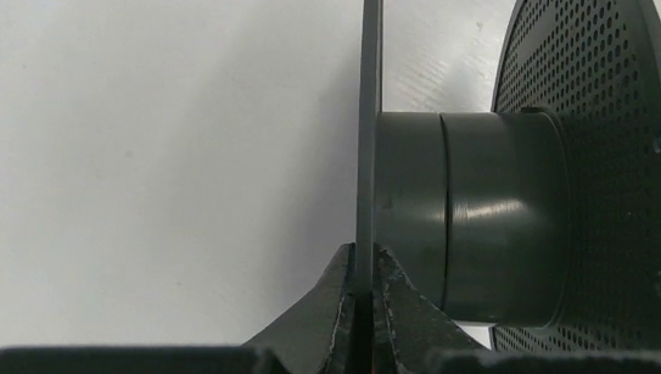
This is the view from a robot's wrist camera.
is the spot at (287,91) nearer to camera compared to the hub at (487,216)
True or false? false
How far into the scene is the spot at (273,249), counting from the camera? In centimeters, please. roughly 33.1 cm
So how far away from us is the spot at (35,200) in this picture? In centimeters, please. roughly 34.7 cm
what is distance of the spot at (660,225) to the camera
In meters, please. roughly 0.115 m
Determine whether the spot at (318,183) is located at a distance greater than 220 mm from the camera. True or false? true
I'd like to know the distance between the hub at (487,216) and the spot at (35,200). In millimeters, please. roughly 299 mm
